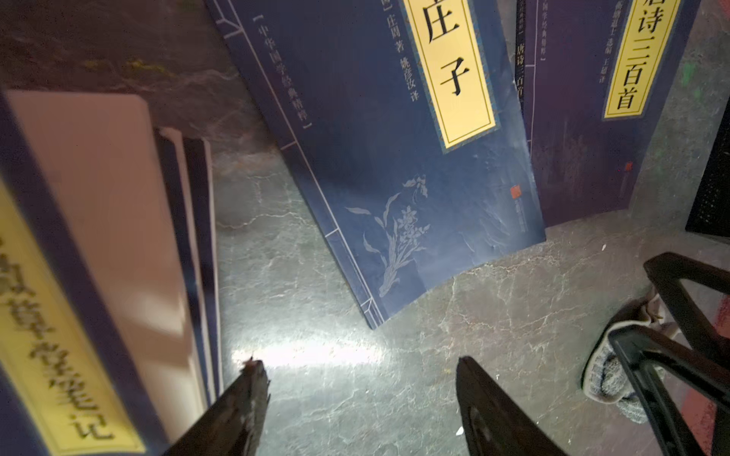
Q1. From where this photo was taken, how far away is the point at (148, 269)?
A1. 8.5 centimetres.

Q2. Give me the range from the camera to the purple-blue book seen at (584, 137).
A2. 21.8 centimetres.

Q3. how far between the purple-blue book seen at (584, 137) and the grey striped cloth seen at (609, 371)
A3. 29.2 centimetres.

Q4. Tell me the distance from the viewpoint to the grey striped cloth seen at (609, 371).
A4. 32.3 centimetres.

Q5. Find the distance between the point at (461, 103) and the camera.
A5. 14.6 centimetres.

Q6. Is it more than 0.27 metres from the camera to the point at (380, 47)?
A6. No.

